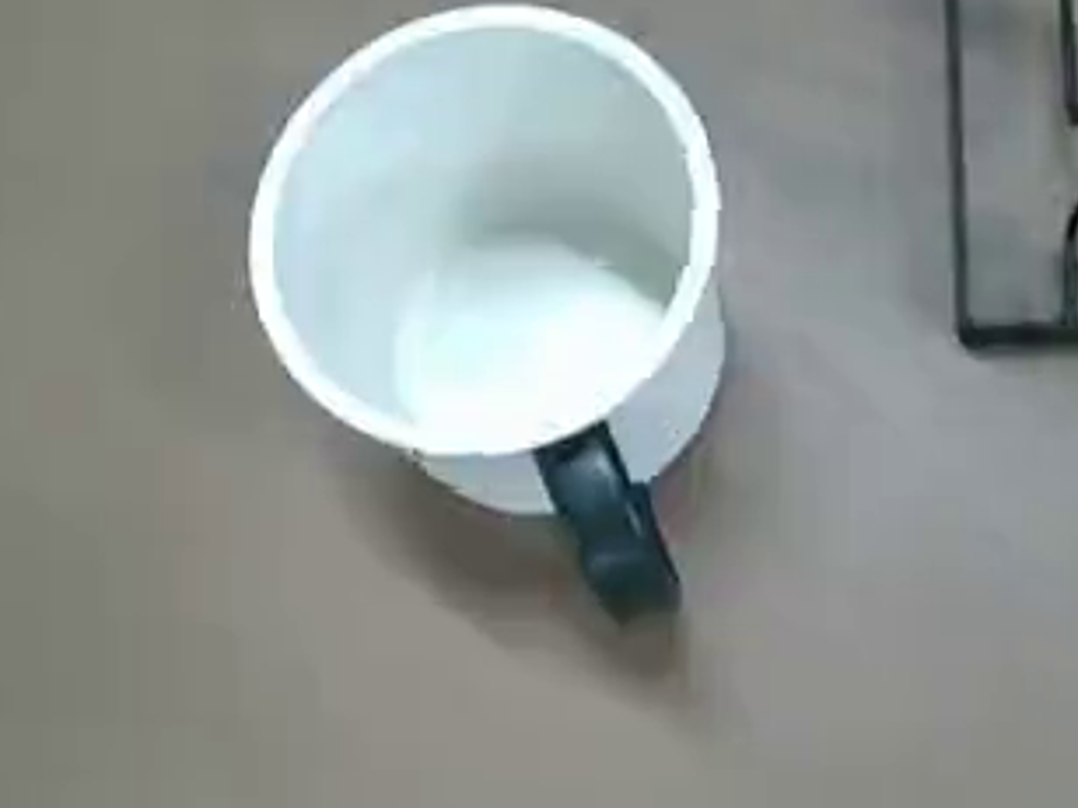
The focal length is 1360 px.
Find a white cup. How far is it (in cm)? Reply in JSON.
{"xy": [488, 197], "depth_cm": 33.2}
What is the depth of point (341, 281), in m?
0.31
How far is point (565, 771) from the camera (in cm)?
32.1
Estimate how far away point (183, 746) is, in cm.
34.0
